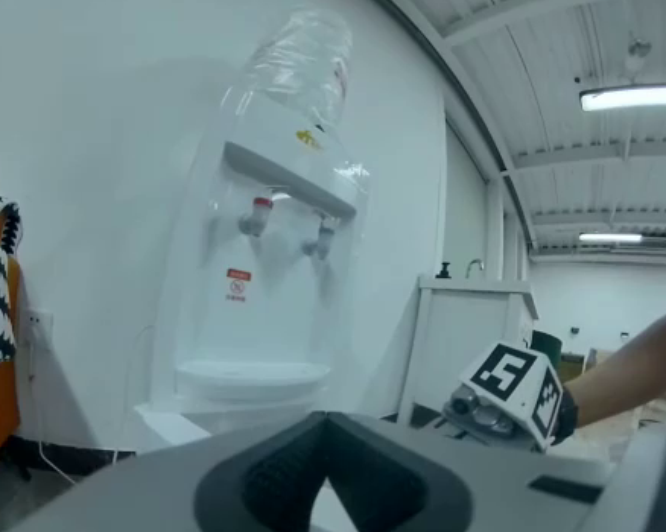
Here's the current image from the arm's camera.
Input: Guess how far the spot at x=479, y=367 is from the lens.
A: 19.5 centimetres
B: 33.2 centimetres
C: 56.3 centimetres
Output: A
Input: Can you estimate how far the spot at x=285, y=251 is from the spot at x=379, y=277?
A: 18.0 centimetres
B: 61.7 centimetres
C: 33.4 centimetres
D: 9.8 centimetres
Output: B
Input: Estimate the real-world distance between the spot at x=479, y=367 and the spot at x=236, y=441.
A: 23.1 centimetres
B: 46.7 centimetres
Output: A
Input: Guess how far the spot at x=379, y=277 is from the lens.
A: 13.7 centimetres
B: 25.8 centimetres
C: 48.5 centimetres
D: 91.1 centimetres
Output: D
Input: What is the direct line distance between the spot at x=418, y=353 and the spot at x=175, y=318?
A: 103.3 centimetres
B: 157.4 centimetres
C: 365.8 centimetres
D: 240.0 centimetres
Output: A
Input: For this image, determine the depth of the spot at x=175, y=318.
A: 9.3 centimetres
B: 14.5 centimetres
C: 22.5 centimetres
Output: C
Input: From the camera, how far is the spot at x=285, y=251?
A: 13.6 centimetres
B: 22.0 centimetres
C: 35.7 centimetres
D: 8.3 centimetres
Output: C
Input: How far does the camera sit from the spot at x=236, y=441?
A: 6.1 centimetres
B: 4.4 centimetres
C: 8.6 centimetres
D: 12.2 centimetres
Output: A
